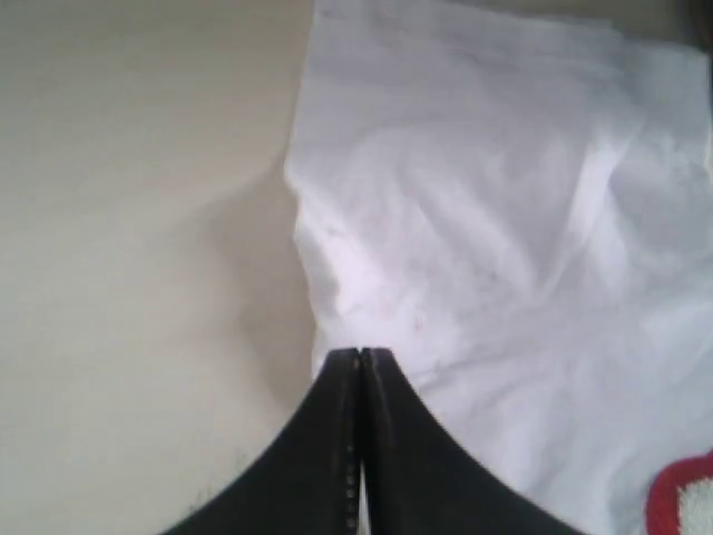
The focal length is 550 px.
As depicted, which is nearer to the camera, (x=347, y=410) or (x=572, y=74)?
(x=347, y=410)

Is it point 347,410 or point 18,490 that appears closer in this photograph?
point 347,410

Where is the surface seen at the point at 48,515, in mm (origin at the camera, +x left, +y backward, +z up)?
(137, -247, -122)

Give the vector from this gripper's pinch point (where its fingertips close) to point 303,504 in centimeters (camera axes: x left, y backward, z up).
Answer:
(0.8, 5.6, 0.2)

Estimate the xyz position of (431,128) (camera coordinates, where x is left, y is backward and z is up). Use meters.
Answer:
(-0.035, -0.250, 0.052)

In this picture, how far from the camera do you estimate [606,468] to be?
232mm

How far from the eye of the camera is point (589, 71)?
247 millimetres

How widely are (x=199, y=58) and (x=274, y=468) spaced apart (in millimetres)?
231

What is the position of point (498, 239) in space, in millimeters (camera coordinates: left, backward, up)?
(-64, -243, 2)

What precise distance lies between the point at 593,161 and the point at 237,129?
0.161m

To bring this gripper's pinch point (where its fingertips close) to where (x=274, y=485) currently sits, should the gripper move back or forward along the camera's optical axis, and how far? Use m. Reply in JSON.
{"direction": "back", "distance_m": 0.051}

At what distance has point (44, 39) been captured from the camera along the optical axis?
269 mm

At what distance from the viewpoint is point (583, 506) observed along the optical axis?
0.759ft

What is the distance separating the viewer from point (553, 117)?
0.807ft

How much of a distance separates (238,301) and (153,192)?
0.066 m

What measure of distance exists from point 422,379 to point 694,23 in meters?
0.197

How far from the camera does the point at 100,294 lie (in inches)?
10.02

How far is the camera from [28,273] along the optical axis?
0.847 feet

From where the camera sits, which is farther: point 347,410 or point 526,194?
point 526,194

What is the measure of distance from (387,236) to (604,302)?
0.320ft

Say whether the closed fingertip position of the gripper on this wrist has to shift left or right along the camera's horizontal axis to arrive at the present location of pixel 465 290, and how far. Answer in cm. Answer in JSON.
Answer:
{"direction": "right", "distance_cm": 4.7}

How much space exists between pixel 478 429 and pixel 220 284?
0.429 feet

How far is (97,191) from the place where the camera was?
259 millimetres

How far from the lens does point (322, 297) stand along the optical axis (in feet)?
0.809

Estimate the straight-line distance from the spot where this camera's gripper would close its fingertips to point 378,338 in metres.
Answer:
0.124
